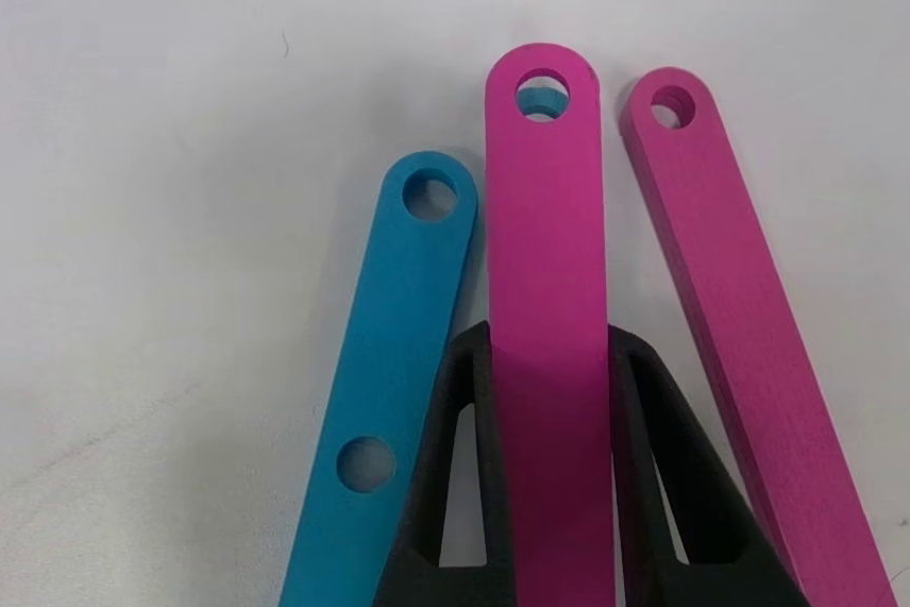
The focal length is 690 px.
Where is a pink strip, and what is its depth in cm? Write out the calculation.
Position in the image: (802, 492)
Opposite edges: (717, 403), (811, 369)
Size in pixels = sqrt((811 - 717)^2 + (403 - 369)^2) = 100 px
Actual size: about 1.9 cm
Distance = focal length * actual size / size in pixels = 690 * 1.9 / 100 = 13.1 cm
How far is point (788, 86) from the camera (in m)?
0.150
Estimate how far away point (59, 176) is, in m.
0.128
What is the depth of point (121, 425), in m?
0.124
